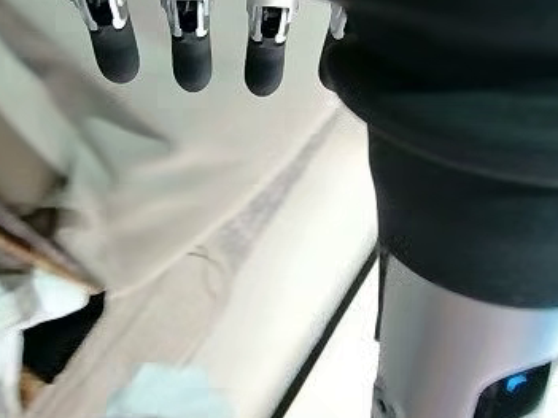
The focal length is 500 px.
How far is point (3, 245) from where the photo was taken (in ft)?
1.35

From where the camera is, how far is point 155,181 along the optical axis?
16.47 inches

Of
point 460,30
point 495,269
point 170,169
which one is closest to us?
point 460,30

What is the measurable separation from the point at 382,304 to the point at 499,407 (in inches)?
1.21

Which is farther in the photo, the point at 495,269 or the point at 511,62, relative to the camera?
the point at 495,269

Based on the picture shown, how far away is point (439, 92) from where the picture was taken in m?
0.07

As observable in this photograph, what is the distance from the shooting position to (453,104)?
6.4cm

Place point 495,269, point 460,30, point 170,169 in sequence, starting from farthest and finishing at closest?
1. point 170,169
2. point 495,269
3. point 460,30

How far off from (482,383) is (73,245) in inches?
18.63

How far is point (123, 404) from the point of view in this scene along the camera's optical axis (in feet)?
1.08

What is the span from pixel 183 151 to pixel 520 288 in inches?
12.92

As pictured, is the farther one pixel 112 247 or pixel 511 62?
pixel 112 247

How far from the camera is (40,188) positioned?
1.432ft

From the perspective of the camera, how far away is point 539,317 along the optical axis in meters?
0.09

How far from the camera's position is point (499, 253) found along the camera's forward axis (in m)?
0.08

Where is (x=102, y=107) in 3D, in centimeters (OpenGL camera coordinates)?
(-13.4, 7.8, -36.2)

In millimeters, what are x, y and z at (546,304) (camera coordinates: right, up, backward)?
(44, -16, -89)

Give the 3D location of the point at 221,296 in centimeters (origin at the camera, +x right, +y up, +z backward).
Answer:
(-15.0, -22.5, -129.1)

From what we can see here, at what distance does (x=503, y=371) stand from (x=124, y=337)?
3.292 ft

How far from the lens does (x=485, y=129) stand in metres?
0.06

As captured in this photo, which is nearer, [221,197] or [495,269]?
[495,269]

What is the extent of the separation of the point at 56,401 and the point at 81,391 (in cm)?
6.1

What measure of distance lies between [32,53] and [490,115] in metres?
0.35
